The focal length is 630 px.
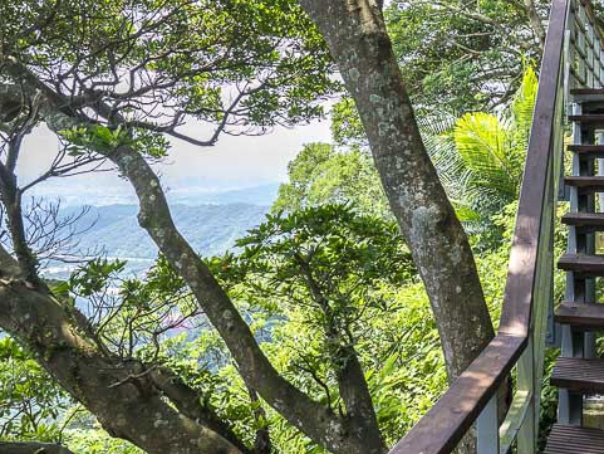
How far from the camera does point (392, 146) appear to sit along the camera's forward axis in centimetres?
268

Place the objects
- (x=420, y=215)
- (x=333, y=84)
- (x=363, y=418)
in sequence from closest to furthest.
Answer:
(x=420, y=215), (x=363, y=418), (x=333, y=84)

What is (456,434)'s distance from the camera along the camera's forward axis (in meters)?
1.14

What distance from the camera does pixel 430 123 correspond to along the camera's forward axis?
12705 millimetres

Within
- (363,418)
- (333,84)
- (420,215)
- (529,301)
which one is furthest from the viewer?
(333,84)

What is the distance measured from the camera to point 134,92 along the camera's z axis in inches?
166

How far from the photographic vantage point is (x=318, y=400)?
14.0 feet

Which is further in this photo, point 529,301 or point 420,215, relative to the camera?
point 420,215

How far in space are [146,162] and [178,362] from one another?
56.2 inches

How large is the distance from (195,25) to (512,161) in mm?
3778

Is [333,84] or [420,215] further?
[333,84]

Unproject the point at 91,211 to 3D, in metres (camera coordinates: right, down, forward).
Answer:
(-1.24, -0.11, 4.26)

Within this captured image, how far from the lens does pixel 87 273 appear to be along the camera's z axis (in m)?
3.93

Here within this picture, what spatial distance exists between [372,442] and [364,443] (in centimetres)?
6

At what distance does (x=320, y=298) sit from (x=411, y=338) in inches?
50.2

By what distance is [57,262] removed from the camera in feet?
12.5

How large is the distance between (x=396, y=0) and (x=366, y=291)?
9952 mm

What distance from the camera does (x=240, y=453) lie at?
358cm

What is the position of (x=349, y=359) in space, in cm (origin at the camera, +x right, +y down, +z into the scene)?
(33, 82, 402)

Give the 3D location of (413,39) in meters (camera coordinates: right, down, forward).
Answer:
(2.39, -3.91, 12.82)

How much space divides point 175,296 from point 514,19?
34.1 ft

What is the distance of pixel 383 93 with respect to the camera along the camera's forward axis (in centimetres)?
267
